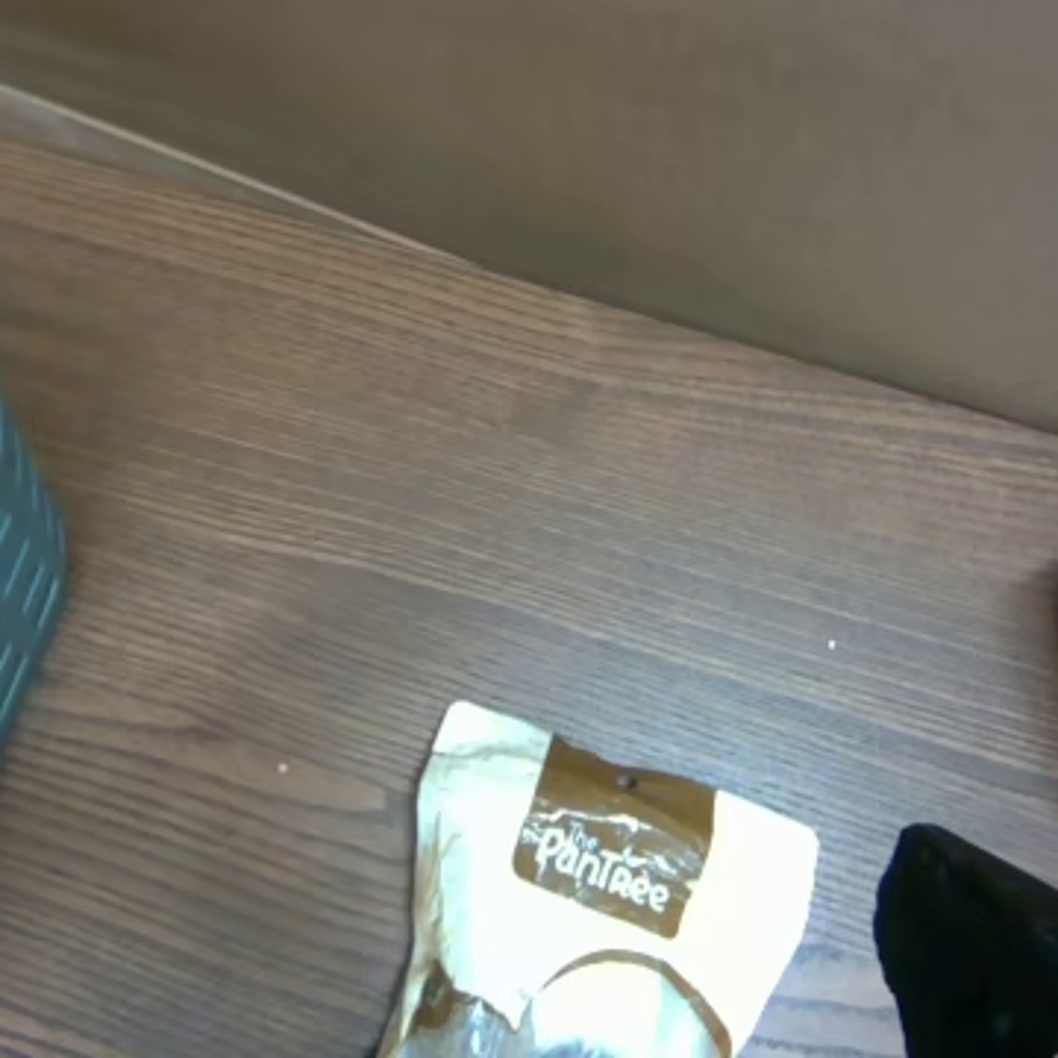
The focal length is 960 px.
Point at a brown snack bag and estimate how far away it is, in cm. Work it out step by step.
Location: (615, 883)
Edges: (415, 878), (801, 936)
Apparent span = √((801 − 415)² + (936 − 878)²) = 390 px
Physical span ≈ 14.9 cm
Distance from the camera = focal length × physical span ÷ apparent span = 960 × 14.9 ÷ 390 = 36.7 cm
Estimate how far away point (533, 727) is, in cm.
39.9
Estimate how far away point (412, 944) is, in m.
0.365
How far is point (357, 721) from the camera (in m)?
0.400
